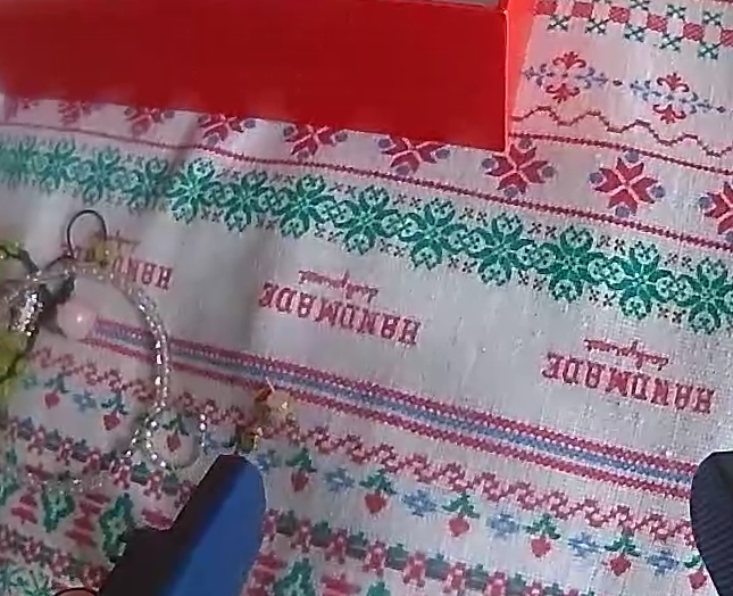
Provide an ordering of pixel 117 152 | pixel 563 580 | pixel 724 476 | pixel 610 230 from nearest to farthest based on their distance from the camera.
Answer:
1. pixel 724 476
2. pixel 563 580
3. pixel 610 230
4. pixel 117 152

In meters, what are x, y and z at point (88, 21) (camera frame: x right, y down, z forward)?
(-0.076, -0.071, 0.165)

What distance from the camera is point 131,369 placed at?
180mm

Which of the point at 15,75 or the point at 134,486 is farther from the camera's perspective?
the point at 15,75

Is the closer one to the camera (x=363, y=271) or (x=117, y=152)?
(x=363, y=271)

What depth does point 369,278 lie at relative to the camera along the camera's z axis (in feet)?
0.571

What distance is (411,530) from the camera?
0.496 feet

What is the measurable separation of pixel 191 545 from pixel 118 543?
0.090 meters

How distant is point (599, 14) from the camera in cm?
18.6

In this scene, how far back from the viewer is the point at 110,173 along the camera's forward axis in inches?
7.92

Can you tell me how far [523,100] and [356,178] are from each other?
0.051 m

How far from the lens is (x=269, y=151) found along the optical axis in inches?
7.66

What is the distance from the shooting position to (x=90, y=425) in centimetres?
17.6

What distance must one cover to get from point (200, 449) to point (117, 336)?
0.132 ft

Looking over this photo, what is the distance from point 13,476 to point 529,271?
14.9 cm

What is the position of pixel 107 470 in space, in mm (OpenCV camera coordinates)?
(-69, 45, 172)

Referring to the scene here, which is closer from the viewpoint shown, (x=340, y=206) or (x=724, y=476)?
(x=724, y=476)

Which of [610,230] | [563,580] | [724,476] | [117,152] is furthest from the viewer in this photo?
[117,152]

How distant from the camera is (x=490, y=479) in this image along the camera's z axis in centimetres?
15.4

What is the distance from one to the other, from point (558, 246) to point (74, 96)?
16.0 cm

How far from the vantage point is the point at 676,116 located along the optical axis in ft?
0.566

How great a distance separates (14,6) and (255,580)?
0.529 feet

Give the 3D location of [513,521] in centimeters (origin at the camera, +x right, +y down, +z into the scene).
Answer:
(3.2, 5.1, 15.0)
